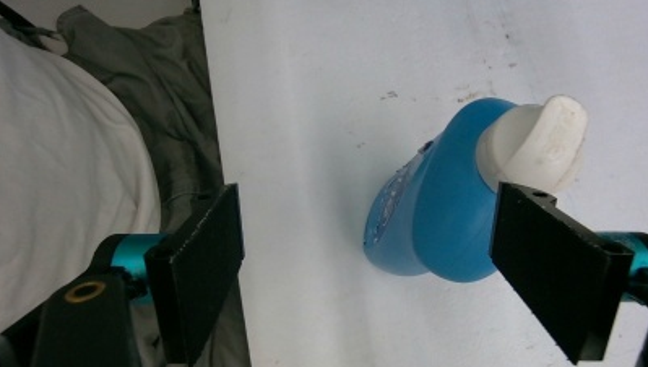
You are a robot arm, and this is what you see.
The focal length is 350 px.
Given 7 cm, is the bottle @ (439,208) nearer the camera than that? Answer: no
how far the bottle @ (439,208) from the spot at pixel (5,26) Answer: That's roughly 41.9 cm.
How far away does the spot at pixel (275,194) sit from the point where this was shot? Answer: Close to 30.6 cm.
